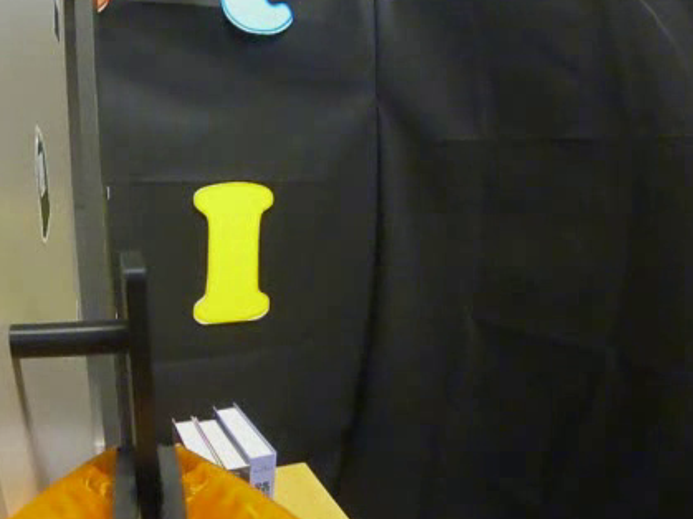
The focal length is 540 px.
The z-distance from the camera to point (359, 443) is 115.1cm.
